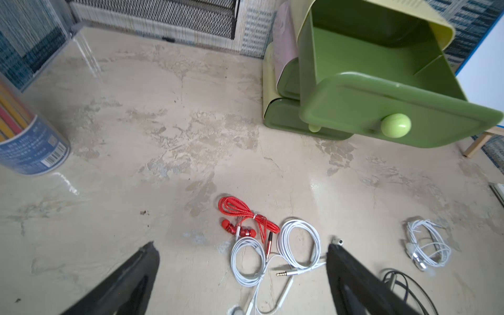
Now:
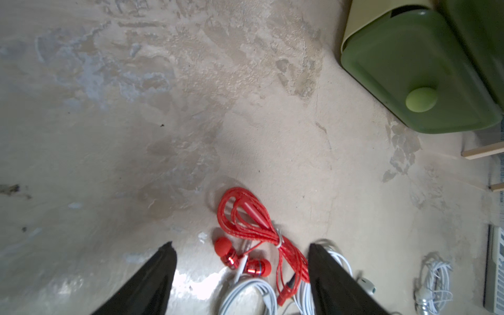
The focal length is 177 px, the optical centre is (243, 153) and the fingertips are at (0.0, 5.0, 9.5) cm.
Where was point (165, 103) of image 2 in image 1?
[189, 170]
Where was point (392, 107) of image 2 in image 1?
[312, 134]
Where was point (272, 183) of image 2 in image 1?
[246, 191]
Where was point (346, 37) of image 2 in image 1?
[263, 116]
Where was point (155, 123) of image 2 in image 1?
[186, 179]
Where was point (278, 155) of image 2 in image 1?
[246, 177]
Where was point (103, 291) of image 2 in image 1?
[176, 249]
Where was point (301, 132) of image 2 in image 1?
[256, 164]
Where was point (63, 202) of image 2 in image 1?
[159, 214]
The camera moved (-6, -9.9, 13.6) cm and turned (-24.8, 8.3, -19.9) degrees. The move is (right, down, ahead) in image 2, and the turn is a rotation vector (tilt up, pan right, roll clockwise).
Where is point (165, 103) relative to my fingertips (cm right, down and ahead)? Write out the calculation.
In image 1: (189, 170)
Lens distortion: small, but non-square pixels can throw off triangulation
Depth by eye ≈ 11.7 cm
Right of the camera ≈ -5.2 cm
Down from the camera ≈ -3.1 cm
Offset = (right, down, depth) − fingertips = (-5.2, -3.1, 11.7) − (0.0, 5.0, 9.5) = (-5.2, -8.1, 2.2) cm
Between the fingers? no
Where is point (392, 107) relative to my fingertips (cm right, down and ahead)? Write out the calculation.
In image 1: (312, 134)
Lens distortion: small
Corrected for the turn = (312, 134) rotated by (24.8, -8.3, 19.9) degrees = (307, 76)
Disparity in x = 307 − 392 = -85 px
Pixels from centre = 307 − 243 = 64 px
Depth = (focal length × move right − pixels from centre × move ahead) ÷ disparity = (177 × (-6) − 64 × 13.6) ÷ (-85) = (-1062 − 870.4) ÷ (-85) = -1932.4 ÷ (-85) = 22.7 cm
Right of the camera ≈ 19.3 cm
Down from the camera ≈ -5.6 cm
Offset = (right, down, depth) − fingertips = (19.3, -5.6, 22.7) − (0.0, 5.0, 9.5) = (19.3, -10.6, 13.2) cm
Between the fingers? no
